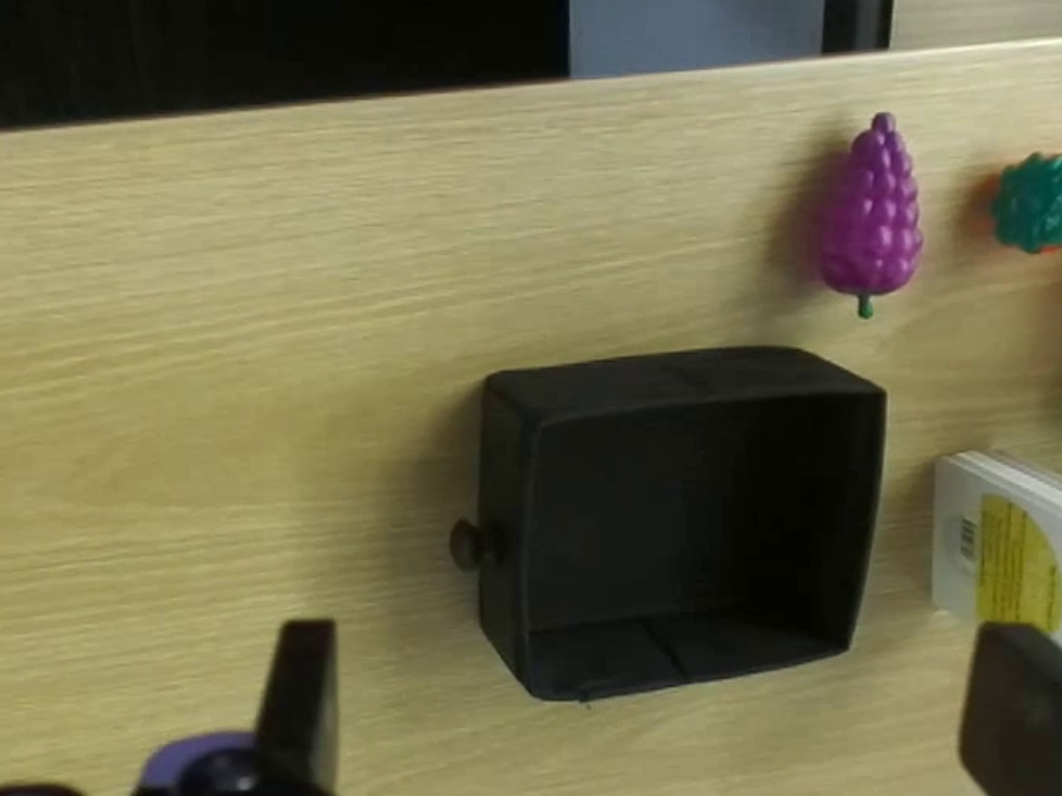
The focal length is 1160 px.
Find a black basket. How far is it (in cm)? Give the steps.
Pixel: (665, 546)
Endpoints: (451, 543), (876, 502)
Size in the image = √((876 − 451)² + (543 − 502)²) = 427 px
Real size ≈ 19.9 cm
Distance = focal length × real size / size in the image = 1160 × 19.9 / 427 = 54.1 cm
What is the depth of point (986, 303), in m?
0.581
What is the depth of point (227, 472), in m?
0.520
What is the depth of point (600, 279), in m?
0.526
